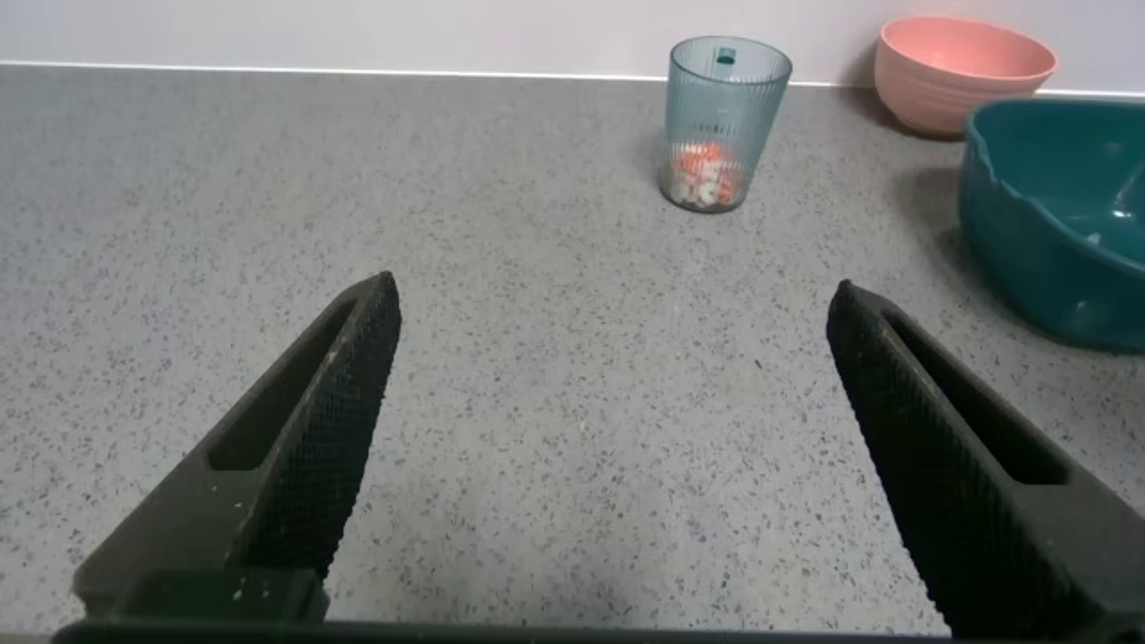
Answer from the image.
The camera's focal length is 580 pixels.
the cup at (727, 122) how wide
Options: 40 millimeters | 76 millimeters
76 millimeters
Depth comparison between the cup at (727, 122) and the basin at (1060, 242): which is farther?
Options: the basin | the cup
the cup
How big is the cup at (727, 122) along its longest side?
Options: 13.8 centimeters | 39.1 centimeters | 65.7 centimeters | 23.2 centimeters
13.8 centimeters
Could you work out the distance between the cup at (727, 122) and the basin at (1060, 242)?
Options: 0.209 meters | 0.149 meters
0.209 meters
